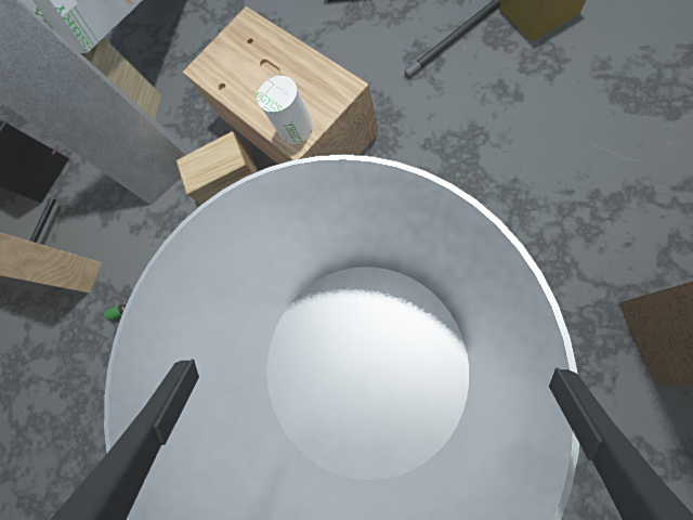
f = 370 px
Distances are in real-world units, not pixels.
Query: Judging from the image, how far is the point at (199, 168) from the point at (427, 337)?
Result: about 22.2 cm
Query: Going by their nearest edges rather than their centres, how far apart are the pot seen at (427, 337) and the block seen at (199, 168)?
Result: about 9.2 cm
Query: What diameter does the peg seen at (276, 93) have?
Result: about 2.6 cm
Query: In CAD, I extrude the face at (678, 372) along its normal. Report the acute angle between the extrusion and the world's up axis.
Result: about 90°
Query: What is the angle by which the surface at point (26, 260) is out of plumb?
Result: about 0°
